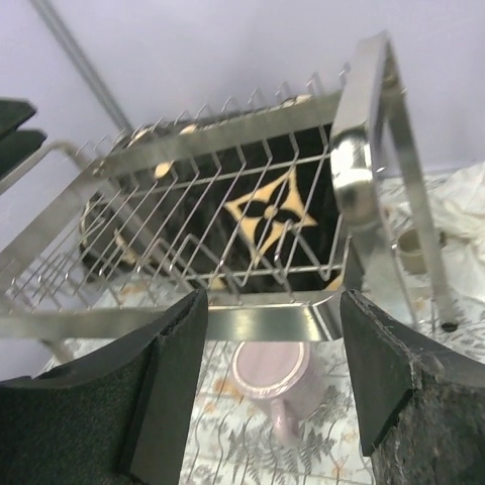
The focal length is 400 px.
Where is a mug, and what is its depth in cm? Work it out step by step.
Pixel: (276, 374)
Edges: (255, 404), (314, 358)
Size in pixels = √((314 − 255)² + (404 − 358)²) = 75 px
True size ≈ 8.4 cm
Distance = focal length × true size / size in pixels = 400 × 8.4 / 75 = 44.8 cm
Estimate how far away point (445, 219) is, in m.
0.652
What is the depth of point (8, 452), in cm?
4.6
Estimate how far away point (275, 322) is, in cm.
20.2
